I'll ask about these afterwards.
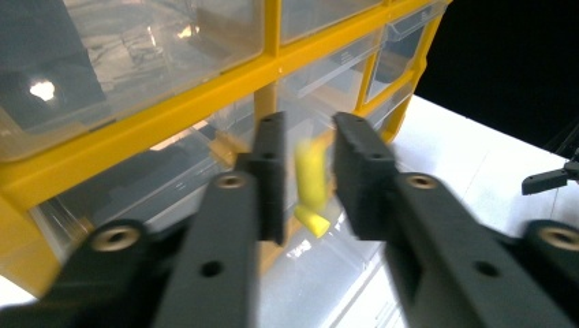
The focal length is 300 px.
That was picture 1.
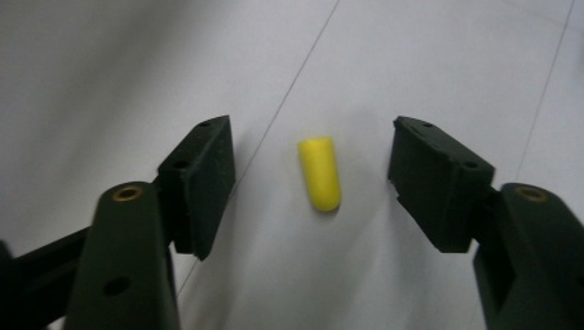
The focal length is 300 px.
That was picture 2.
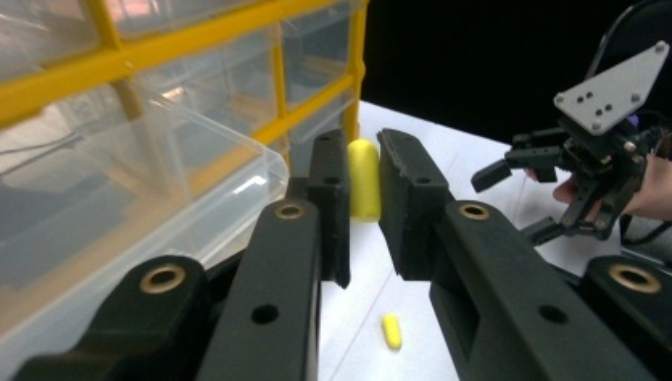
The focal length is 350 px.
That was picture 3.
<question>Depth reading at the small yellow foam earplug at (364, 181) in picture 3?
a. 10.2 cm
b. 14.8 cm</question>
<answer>a</answer>
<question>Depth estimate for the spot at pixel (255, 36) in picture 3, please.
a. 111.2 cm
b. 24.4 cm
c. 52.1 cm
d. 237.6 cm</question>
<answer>b</answer>
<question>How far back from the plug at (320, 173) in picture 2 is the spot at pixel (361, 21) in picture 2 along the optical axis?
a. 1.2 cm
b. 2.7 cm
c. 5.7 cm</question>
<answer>b</answer>
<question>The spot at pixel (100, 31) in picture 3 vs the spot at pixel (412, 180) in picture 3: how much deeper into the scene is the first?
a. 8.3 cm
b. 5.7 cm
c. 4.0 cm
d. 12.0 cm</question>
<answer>a</answer>
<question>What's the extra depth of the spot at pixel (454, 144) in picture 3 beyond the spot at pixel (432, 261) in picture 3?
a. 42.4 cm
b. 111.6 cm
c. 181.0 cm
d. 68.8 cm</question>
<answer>a</answer>
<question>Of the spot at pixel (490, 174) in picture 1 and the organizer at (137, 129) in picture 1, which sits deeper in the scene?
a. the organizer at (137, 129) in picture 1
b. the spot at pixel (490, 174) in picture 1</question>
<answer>b</answer>
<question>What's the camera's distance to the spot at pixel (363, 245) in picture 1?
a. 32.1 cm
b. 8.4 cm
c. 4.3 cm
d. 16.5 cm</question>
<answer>a</answer>
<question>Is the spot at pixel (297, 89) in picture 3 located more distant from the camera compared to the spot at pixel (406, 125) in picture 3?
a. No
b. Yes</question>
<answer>a</answer>
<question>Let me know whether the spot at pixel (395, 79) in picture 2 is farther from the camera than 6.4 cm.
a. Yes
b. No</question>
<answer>a</answer>
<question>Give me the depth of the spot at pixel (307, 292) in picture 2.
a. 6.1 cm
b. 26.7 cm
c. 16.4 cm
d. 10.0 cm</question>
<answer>d</answer>
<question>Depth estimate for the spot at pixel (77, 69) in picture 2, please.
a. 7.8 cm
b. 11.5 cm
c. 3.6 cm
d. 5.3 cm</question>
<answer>b</answer>
